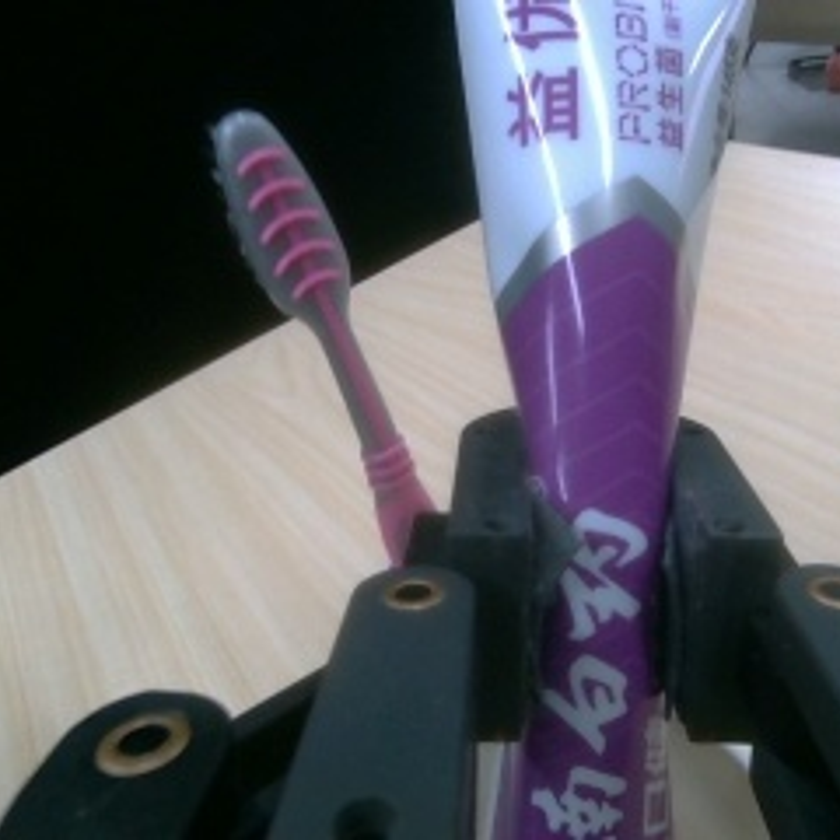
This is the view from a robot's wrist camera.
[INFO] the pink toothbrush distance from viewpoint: 11.6 centimeters.
